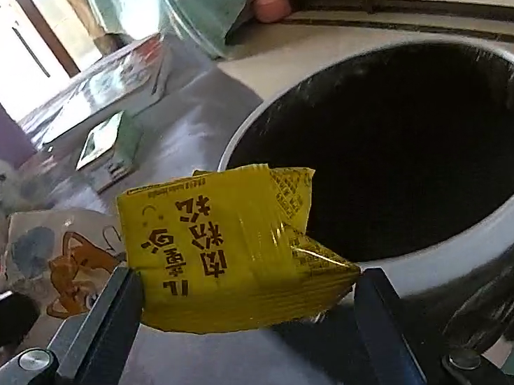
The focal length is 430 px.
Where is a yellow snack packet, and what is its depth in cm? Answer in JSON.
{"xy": [222, 253], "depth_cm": 12.5}
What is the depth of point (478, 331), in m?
0.16
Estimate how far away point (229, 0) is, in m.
1.72
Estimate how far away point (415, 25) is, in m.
1.30
